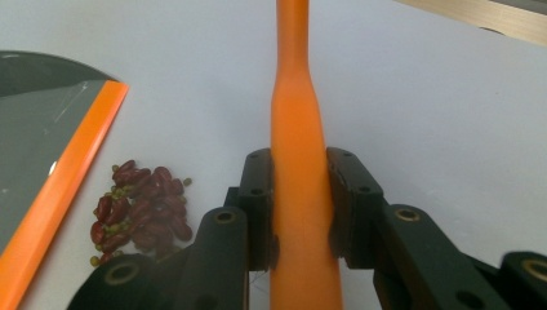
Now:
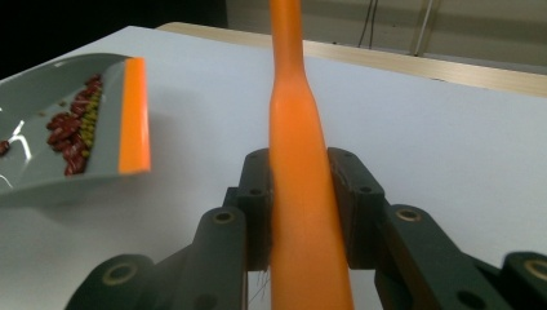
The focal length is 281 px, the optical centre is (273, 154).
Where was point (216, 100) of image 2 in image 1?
[220, 29]
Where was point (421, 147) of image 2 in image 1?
[454, 119]
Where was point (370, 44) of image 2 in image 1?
out of view
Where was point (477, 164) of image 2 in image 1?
[518, 148]
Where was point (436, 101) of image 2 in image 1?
[485, 60]
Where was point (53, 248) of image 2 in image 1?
[28, 192]
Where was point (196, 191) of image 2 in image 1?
[187, 143]
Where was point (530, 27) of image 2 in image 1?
out of view
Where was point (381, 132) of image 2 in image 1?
[410, 93]
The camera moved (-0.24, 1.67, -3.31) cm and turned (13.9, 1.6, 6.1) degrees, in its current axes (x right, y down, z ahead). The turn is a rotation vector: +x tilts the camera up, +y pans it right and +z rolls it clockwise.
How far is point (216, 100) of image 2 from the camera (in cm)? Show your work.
Same point in image 1: (220, 29)
Lens distortion: small
With the camera's turn undone = (220, 29) rotated by (-13.9, -1.6, -6.1) degrees = (207, 110)
Disparity in y = 110 − 100 = 10 px
Pixels from centre = 110 − 154 = -44 px
Depth = (focal length × move down − pixels from centre × move ahead) ÷ disparity = (281 × 1.67 − (-44) × (-3.31)) ÷ 10 = (469.27 − 145.64) ÷ 10 = 323.63 ÷ 10 = 32.4 cm
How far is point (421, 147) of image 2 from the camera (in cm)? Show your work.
Same point in image 1: (454, 119)
Lens distortion: small
With the camera's turn undone = (454, 119) rotated by (-13.9, -1.6, -6.1) degrees = (441, 169)
Disparity in y = 169 − 147 = 22 px
Pixels from centre = 169 − 154 = 15 px
Depth = (focal length × move down − pixels from centre × move ahead) ÷ disparity = (281 × 1.67 − 15 × (-3.31)) ÷ 22 = (469.27 − (-49.65)) ÷ 22 = 518.92 ÷ 22 = 23.6 cm
